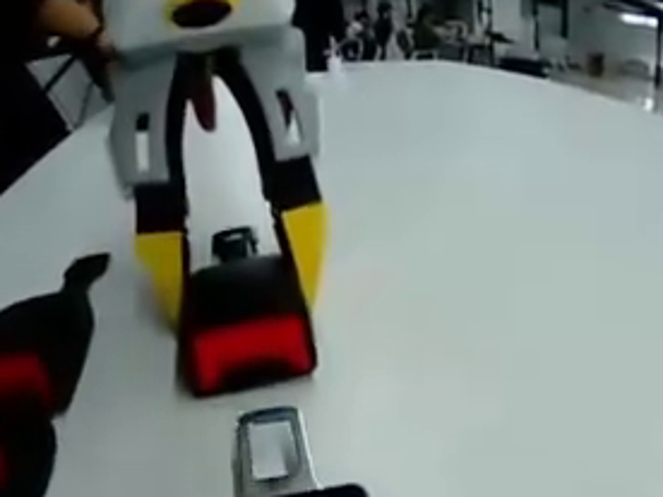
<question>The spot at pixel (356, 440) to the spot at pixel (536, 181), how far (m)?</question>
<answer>0.333</answer>
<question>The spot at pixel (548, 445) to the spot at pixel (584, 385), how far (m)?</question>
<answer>0.041</answer>
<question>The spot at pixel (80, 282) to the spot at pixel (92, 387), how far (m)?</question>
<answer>0.108</answer>
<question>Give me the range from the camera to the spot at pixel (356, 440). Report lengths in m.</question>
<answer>0.163</answer>
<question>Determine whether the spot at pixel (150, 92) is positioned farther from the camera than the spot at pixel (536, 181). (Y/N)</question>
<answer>N</answer>
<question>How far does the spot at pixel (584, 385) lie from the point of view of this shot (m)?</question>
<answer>0.182</answer>
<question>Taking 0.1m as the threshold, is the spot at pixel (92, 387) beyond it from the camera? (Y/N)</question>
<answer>Y</answer>
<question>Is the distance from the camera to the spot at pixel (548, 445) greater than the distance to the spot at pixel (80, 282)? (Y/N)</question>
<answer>N</answer>
